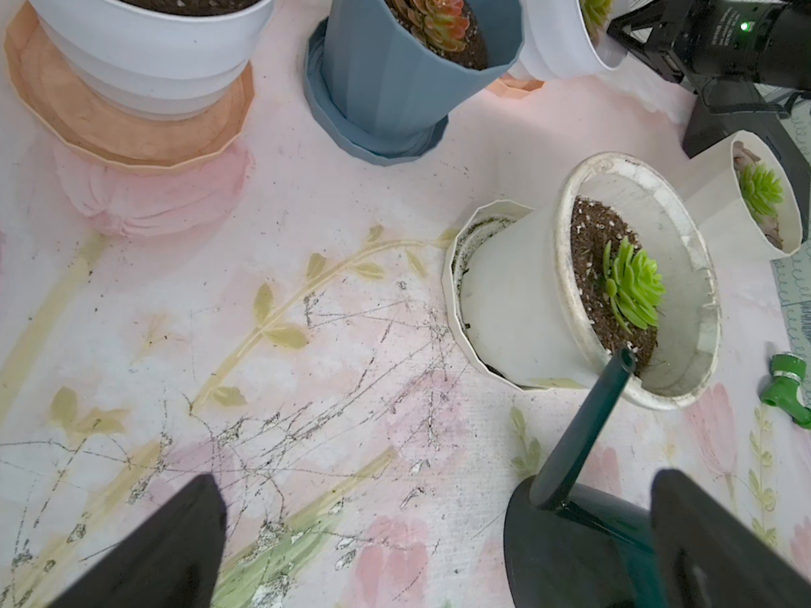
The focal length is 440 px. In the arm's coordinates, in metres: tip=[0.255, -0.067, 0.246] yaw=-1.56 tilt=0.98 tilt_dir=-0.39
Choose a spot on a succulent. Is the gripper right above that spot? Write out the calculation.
Succulent: at (435, 12)
Going straight down, the gripper lands at: (256, 464)
Gap right in the picture ≈ 0.060 m
Gap up in the picture ≈ 0.275 m
Picture right, in the arm's axes = (cos(yaw), sin(yaw)) = (cos(-1.56), sin(-1.56)) = (0.011, -1.000)
Picture up, in the arm's axes = (-sin(yaw), cos(yaw)) = (1.000, 0.011)
Move = gap right × picture right + gap up × picture up = 0.060 × (0.011, -1.000) + 0.275 × (1.000, 0.011) = (0.276, -0.057) m
Target = tip + move = (0.255, -0.067) + (0.276, -0.057) = (0.531, -0.124) m
Distance to move = √(0.276² + (-0.057)²) = 0.282 m
Lined up (within 0.02 m)? 0.282 ≥ 0.02, so no
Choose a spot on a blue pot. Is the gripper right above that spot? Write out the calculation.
Blue pot: at (395, 89)
Going straight down, the gripper lands at: (256, 464)
Gap right in the picture ≈ 0.043 m
Gap up in the picture ≈ 0.224 m
Picture right, in the arm's axes = (cos(yaw), sin(yaw)) = (cos(-1.56), sin(-1.56)) = (0.011, -1.000)
Picture up, in the arm's axes = (-sin(yaw), cos(yaw)) = (1.000, 0.011)
Move = gap right × picture right + gap up × picture up = 0.043 × (0.011, -1.000) + 0.224 × (1.000, 0.011) = (0.224, -0.041) m
Target = tip + move = (0.255, -0.067) + (0.224, -0.041) = (0.479, -0.108) m
Distance to move = √(0.224² + (-0.041)²) = 0.228 m
Lined up (within 0.02 m)? 0.228 ≥ 0.02, so no
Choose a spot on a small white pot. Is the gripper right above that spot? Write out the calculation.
Small white pot: at (158, 62)
Going straight down, the gripper lands at: (256, 464)
Gap right in the picture ≈ -0.090 m
Gap up in the picture ≈ 0.179 m
Picture right, in the arm's axes = (cos(yaw), sin(yaw)) = (cos(-1.56), sin(-1.56)) = (0.011, -1.000)
Picture up, in the arm's axes = (-sin(yaw), cos(yaw)) = (1.000, 0.011)
Move = gap right × picture right + gap up × picture up = -0.090 × (0.011, -1.000) + 0.179 × (1.000, 0.011) = (0.178, 0.092) m
Target = tip + move = (0.255, -0.067) + (0.178, 0.092) = (0.433, 0.025) m
Distance to move = √(0.178² + 0.092²) = 0.200 m
Lined up (within 0.02 m)? 0.200 ≥ 0.02, so no
